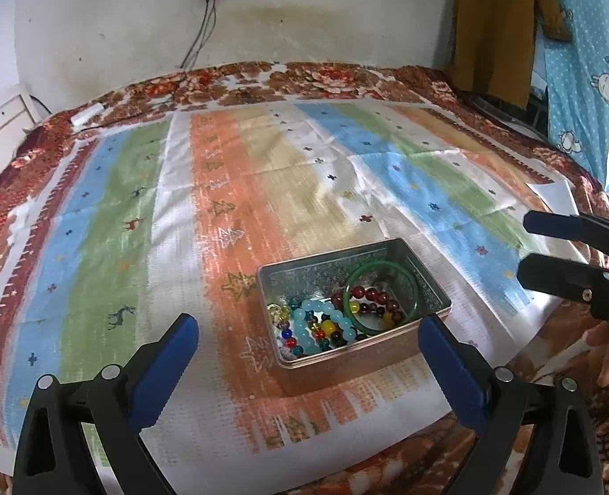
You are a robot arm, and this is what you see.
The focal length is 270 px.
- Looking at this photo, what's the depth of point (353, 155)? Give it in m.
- 0.514 metres
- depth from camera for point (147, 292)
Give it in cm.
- 25.9 centimetres
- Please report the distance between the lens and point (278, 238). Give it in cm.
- 34.0 centimetres
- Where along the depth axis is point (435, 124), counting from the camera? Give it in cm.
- 76.6 centimetres
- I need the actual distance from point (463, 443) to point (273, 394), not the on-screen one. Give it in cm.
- 17.1 centimetres
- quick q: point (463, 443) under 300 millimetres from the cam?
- yep
